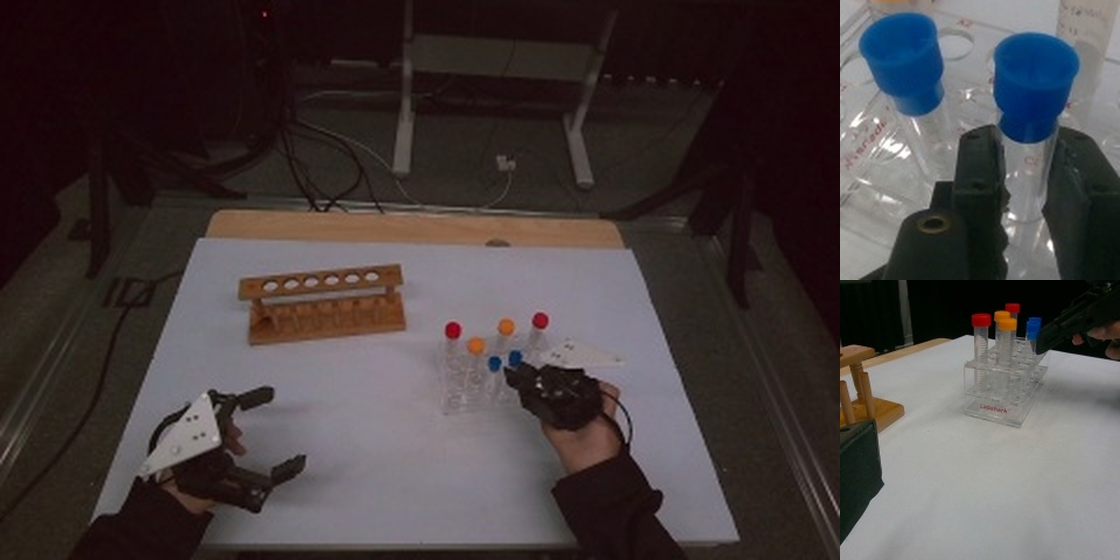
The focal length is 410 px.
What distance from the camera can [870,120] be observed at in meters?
0.134

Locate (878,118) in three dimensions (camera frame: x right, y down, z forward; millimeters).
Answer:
(-34, -7, 134)

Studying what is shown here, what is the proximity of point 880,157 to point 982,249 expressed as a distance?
5.9cm

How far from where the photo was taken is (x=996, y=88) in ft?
0.227

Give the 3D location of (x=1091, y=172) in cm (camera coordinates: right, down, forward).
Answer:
(2.2, 0.6, 8.0)

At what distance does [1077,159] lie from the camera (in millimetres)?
85

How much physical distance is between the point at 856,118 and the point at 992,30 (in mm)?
61

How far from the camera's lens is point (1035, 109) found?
0.216 feet

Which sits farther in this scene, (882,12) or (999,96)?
(882,12)

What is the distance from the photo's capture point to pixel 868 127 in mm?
132

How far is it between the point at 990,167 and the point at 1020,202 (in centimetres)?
1.6

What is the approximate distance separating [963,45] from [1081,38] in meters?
0.051

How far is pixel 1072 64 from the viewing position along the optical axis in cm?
6.4

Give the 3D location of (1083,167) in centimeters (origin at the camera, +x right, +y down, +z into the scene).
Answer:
(2.1, 0.6, 8.2)

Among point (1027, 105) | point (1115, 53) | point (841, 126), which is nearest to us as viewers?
point (1027, 105)

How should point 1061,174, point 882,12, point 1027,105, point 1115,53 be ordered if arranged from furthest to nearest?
point 1115,53 → point 882,12 → point 1061,174 → point 1027,105

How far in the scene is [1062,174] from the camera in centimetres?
8.6

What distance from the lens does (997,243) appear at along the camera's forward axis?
3.11 inches

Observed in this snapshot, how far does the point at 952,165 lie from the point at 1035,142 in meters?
0.030

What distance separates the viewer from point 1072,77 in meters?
0.062

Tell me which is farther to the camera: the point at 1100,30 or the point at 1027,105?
the point at 1100,30

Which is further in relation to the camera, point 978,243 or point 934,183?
point 934,183

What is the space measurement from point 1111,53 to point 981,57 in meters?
0.130
